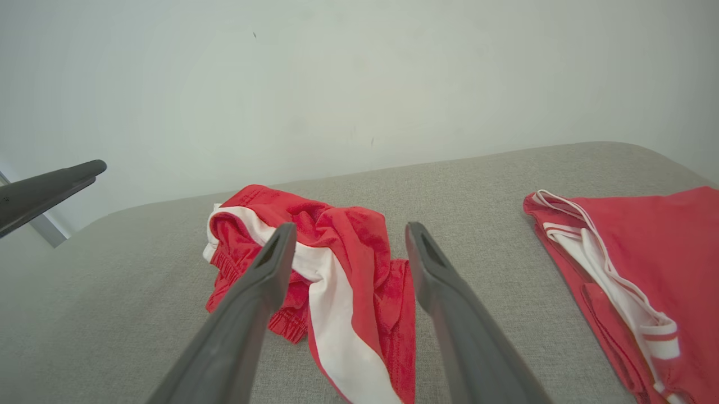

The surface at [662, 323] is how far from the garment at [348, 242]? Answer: Roughly 7.3in.
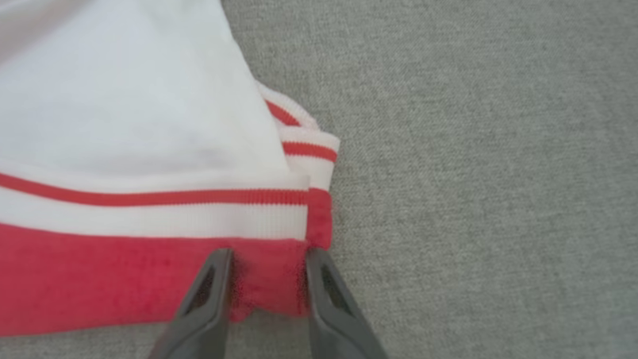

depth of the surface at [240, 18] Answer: I'd estimate 5.7in.
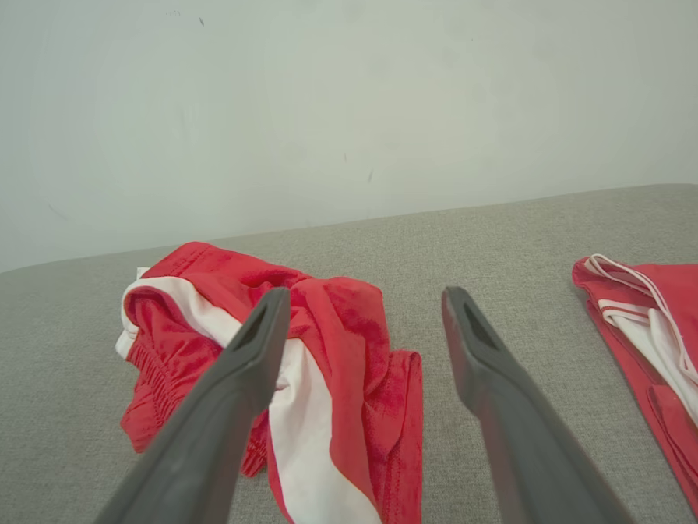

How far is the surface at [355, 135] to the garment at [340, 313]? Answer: Approximately 15.6in.
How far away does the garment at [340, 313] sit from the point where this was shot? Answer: About 8.1in.
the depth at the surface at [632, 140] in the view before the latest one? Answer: The depth is 5.3in.
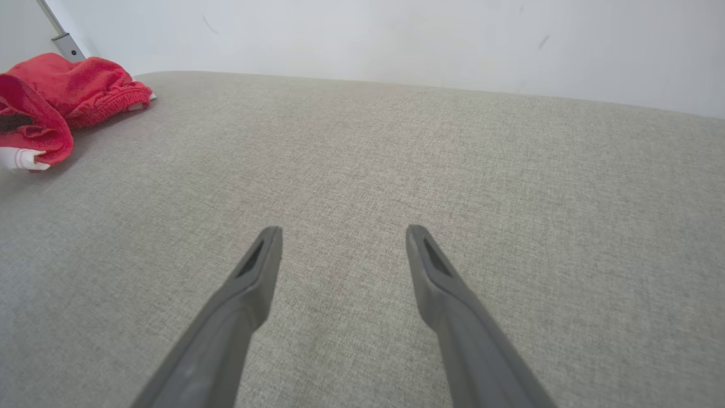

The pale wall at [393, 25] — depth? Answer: It's about 16.7in away.
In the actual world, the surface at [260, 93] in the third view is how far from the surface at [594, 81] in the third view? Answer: The distance is about 17.3in.
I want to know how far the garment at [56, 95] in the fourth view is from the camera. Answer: About 10.8in.
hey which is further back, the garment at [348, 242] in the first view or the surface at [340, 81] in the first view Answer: The surface at [340, 81] in the first view is the farther one.
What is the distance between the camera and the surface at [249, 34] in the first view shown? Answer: 19.7in, roughly.
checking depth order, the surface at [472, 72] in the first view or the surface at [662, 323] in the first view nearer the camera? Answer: The surface at [662, 323] in the first view is closest.
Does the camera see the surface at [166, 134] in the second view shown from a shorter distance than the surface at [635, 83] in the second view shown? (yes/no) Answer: Yes.
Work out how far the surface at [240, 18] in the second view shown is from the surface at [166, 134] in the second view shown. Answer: Estimated: 2.4in.
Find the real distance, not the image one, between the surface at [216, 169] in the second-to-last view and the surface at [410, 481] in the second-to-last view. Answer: Straight line: 21.1in.
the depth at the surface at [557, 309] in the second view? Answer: It's about 4.2in away.
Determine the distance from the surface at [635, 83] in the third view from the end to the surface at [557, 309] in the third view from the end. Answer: About 3.6in apart.
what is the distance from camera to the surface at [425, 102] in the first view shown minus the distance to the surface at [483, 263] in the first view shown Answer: Roughly 11.4in farther from the camera.
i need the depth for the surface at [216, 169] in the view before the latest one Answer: Looks like 23.7in.
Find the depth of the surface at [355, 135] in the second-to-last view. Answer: 21.4in, roughly.
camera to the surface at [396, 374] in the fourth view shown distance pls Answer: Estimated at 4.6in.
